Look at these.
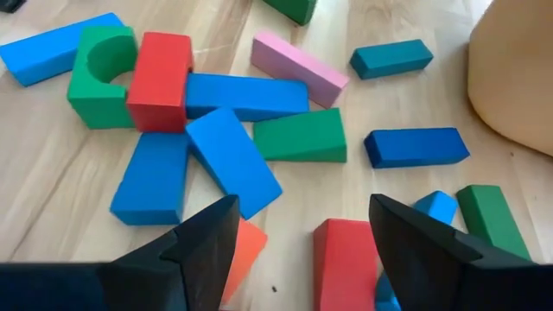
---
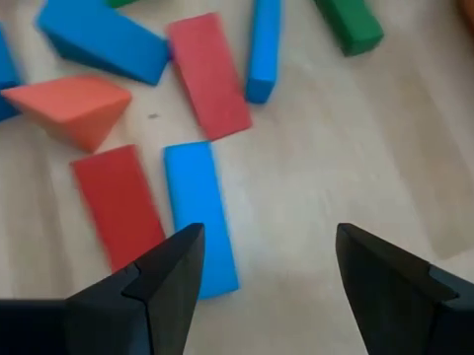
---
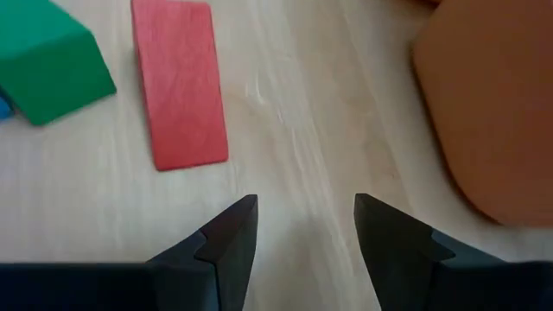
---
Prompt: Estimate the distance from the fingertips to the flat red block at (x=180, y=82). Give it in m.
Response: 0.068

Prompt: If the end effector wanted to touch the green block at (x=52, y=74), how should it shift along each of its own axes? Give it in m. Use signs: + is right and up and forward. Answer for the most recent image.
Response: [-0.084, 0.049, -0.002]

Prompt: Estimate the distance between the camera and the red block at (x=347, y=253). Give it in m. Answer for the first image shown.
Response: 0.143

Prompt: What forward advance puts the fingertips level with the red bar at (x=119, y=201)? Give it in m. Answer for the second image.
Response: 0.039

